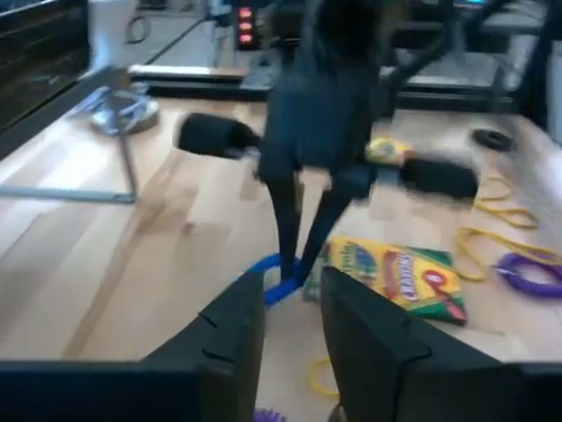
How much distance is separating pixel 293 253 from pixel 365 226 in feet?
0.433

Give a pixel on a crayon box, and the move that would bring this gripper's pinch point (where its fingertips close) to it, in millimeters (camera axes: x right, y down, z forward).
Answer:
(396, 276), offset (85, 30, 187)

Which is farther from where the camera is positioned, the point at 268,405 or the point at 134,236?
the point at 134,236

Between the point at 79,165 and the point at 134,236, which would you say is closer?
the point at 134,236

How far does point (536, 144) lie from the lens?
52.9cm

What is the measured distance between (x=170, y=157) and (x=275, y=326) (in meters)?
0.281

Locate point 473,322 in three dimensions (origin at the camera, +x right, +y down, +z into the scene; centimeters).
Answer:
(13.7, 8.0, 27.7)

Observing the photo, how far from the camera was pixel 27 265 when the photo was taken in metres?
0.305

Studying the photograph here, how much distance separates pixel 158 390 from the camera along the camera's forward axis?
0.035 meters

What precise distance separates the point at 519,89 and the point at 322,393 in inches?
23.24

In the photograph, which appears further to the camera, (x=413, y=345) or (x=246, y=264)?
(x=246, y=264)

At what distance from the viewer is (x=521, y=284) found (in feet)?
1.003

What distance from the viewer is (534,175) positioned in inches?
18.08

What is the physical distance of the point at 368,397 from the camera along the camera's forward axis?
0.074m

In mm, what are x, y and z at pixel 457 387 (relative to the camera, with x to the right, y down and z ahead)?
(22, 22, 48)

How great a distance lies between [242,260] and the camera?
0.321 meters

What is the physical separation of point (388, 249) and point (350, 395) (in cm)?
24.8

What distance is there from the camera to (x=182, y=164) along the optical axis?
17.74 inches
